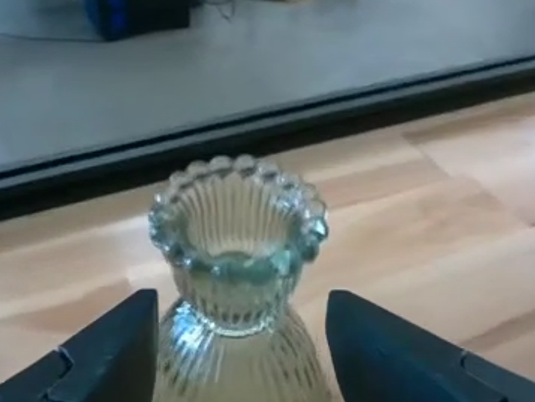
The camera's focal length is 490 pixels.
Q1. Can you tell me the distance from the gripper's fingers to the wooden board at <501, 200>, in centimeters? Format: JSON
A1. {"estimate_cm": 19.2}

